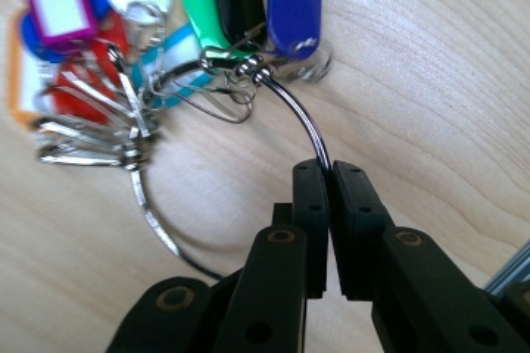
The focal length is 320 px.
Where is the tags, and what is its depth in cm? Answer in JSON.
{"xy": [61, 28], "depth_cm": 11.3}
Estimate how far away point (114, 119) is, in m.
0.124
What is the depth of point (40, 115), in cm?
13.1
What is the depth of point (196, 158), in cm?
13.9
